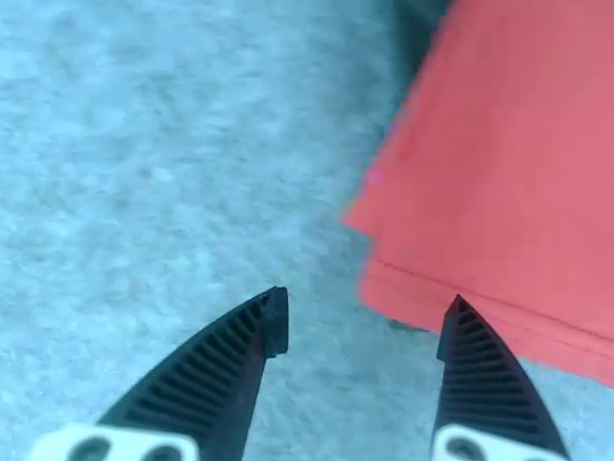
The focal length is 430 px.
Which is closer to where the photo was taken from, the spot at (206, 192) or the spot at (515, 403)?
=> The spot at (515, 403)
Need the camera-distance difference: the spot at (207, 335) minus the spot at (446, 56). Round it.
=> About -5 cm
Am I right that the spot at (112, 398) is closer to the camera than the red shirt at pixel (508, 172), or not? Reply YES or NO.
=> NO
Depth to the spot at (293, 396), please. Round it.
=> About 21 cm
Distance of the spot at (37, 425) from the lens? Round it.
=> About 23 cm
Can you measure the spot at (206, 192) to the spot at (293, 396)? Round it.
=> About 11 cm
